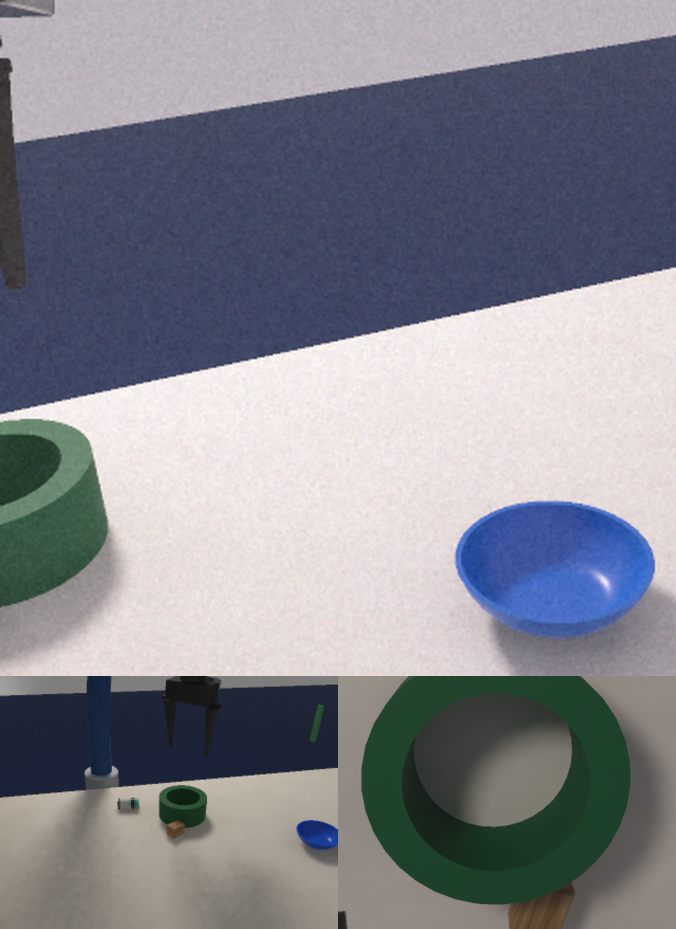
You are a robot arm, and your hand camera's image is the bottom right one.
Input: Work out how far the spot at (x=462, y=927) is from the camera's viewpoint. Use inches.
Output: Looks like 12.3in.
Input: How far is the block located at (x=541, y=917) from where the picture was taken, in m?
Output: Estimated at 0.283m.
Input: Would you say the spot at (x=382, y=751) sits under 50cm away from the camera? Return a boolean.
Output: True
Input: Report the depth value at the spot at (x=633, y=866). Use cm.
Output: Its depth is about 30.3cm.
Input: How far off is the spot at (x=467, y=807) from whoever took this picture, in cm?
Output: Looks like 28.7cm.
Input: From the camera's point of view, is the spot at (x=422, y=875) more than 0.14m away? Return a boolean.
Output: True
